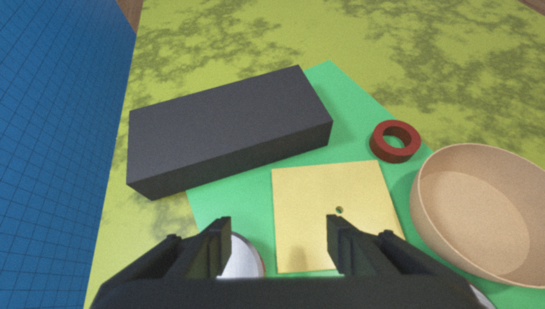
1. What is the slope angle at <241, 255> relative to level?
0°
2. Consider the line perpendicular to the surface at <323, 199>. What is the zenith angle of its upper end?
0°
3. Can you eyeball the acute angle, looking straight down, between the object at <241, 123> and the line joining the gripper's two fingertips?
17°
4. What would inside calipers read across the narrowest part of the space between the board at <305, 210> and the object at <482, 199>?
1.3 cm
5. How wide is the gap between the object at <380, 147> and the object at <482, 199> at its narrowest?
2.0 cm
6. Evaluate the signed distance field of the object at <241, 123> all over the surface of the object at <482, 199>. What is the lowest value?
9.5 cm
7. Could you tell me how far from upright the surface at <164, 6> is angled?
90°
